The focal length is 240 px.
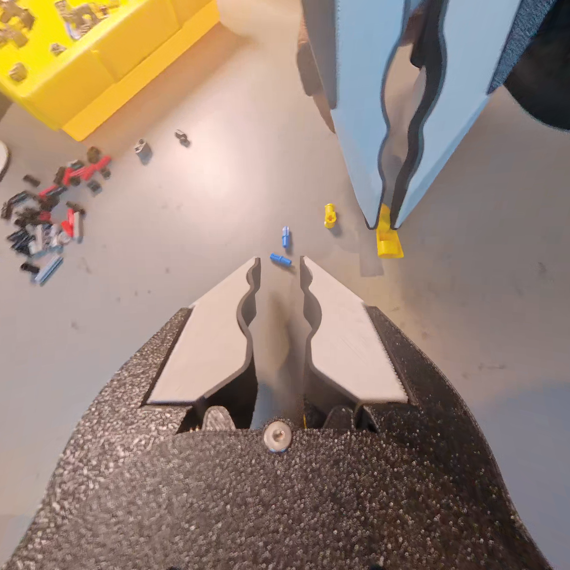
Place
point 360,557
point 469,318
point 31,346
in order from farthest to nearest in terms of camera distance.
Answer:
1. point 31,346
2. point 469,318
3. point 360,557

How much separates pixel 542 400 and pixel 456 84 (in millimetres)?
167

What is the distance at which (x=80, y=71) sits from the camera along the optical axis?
0.580 ft

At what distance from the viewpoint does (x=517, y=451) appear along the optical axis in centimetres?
12.7

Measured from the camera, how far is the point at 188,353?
76 mm

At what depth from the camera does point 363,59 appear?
9.7 centimetres

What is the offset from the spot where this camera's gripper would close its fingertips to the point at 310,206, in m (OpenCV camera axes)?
(0.019, -0.045, 0.027)

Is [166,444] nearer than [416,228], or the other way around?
[166,444]

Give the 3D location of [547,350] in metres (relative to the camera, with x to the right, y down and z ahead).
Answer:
(0.152, 0.038, 0.138)

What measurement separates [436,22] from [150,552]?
171mm

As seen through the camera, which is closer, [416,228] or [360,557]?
[360,557]

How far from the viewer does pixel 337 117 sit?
110 millimetres

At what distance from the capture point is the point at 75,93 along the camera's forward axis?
183 millimetres

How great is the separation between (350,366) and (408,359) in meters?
0.019

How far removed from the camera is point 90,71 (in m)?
0.181

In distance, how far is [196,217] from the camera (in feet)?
0.616

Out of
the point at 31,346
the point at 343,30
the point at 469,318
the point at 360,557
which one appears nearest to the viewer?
the point at 360,557

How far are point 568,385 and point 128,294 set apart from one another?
280mm

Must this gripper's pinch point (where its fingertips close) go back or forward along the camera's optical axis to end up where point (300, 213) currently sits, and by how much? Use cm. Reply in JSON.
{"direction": "forward", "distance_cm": 2.7}

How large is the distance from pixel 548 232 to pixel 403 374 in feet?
0.567

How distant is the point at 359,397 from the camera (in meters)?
0.064

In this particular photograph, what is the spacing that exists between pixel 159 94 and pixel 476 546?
0.329 meters

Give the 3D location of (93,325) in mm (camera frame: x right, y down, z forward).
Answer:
(-138, 29, 172)

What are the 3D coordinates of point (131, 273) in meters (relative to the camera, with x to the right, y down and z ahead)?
(-0.115, -0.008, 0.180)

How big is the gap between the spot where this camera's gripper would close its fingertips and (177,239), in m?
0.091

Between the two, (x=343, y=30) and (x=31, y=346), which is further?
(x=31, y=346)

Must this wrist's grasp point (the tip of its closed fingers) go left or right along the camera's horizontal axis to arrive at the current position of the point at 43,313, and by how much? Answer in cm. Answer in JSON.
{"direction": "left", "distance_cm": 18.1}
